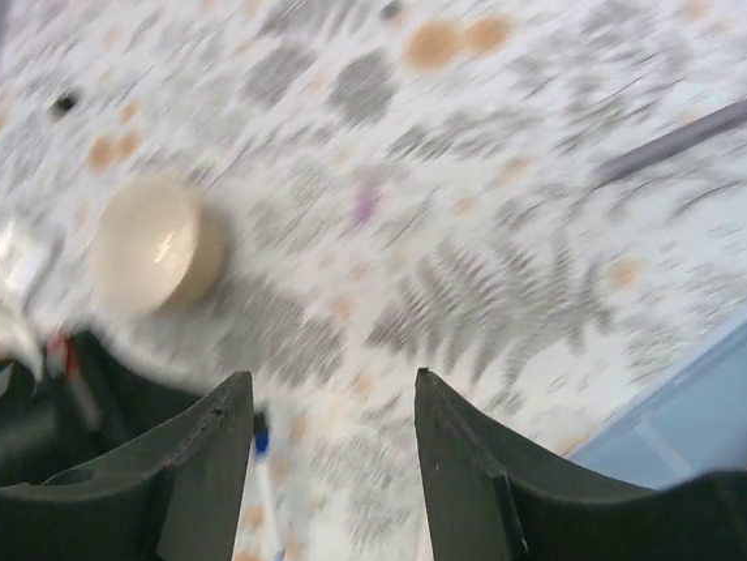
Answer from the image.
[request] Would a 0.3 m forward shift leave the gripper's fingertips short of the greyish-purple pen at (x=734, y=120)?
[reply] no
[request] Moving left or right — which one takes the gripper toward the white pen at (x=267, y=515)?
[reply] left
[request] What horizontal direction, left or right, takes the white pen at (x=267, y=515) to the greyish-purple pen at (x=734, y=120) in this picture?
[reply] right
[request] which way does the white pen at (x=267, y=515) move in the image to get to the greyish-purple pen at (x=734, y=120), up or down?
[reply] up
